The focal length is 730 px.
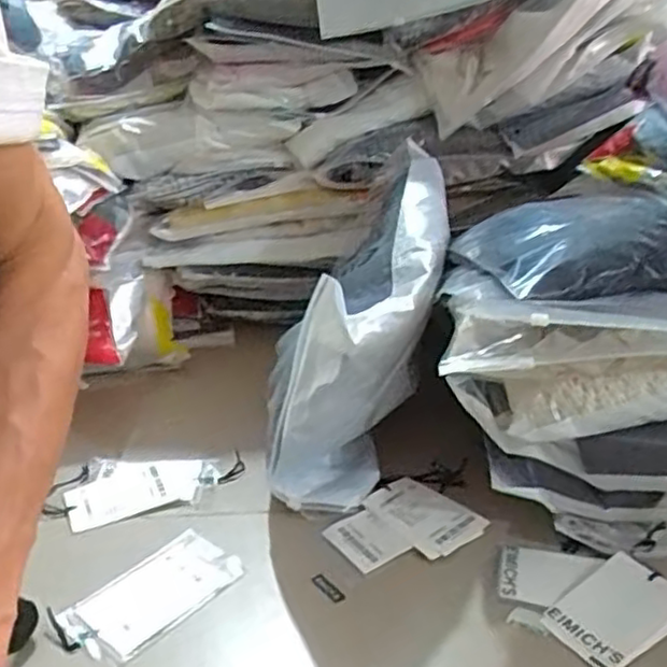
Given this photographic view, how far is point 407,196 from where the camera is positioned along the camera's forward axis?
2.796 feet

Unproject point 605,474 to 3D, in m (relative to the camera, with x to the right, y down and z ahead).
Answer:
(0.224, 0.117, 0.602)

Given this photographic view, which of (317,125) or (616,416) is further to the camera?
(317,125)

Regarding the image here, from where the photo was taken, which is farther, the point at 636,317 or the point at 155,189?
the point at 155,189

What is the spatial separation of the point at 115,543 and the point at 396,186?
20.12 inches

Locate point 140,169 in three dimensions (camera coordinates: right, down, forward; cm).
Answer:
(-27.8, -23.6, 104.6)

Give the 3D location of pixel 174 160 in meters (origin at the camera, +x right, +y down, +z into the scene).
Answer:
(-0.230, -0.250, 1.053)

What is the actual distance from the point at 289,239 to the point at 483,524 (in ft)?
1.776

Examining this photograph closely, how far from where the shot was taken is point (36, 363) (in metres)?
0.336

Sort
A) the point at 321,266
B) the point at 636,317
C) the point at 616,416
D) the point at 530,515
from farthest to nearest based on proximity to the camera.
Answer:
the point at 321,266 → the point at 530,515 → the point at 616,416 → the point at 636,317

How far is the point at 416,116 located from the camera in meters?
1.057

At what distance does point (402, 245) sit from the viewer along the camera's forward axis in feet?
2.502

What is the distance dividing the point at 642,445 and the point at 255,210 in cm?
64.5

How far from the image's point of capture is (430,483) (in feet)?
2.466

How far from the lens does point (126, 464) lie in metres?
0.750

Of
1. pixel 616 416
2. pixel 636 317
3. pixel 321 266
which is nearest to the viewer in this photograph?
pixel 636 317

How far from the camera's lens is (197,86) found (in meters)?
1.052

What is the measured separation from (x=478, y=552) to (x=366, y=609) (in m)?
0.123

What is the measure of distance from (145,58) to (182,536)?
755 mm

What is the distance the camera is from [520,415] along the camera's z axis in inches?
24.54

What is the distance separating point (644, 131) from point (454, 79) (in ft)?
1.081

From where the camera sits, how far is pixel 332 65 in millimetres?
1043

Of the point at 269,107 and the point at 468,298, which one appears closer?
the point at 468,298
